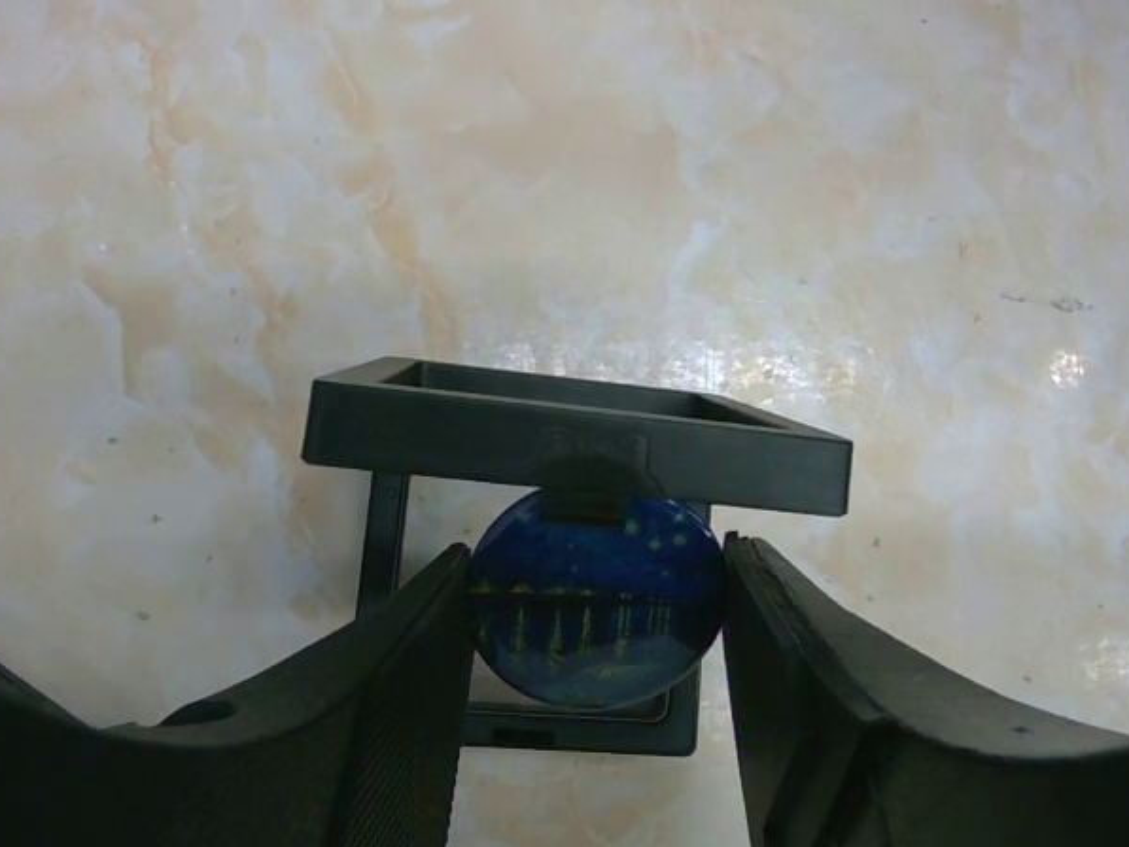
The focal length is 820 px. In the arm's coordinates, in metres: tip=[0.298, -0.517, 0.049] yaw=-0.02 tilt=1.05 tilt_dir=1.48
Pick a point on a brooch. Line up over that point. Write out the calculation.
Brooch: pixel (598, 602)
Where the gripper would land: (609, 560)
Gap right in the image ≈ -0.004 m
Gap up in the image ≈ -0.008 m
Image right, in the arm's axes = (cos(yaw), sin(yaw)) = (cos(-0.02), sin(-0.02)) = (1.000, -0.020)
Image up, in the arm's axes = (-sin(yaw), cos(yaw)) = (0.020, 1.000)
Move = gap right × image right + gap up × image up = -0.004 × (1.000, -0.020) + (-0.008) × (0.020, 1.000) = (-0.004, -0.008) m
Target = tip + move = (0.298, -0.517) + (-0.004, -0.008) = (0.294, -0.525) m
Distance to move = √((-0.004)² + (-0.008)²) = 0.009 m
Lined up before the move (within 0.02 m)? 0.009 < 0.02, so yes
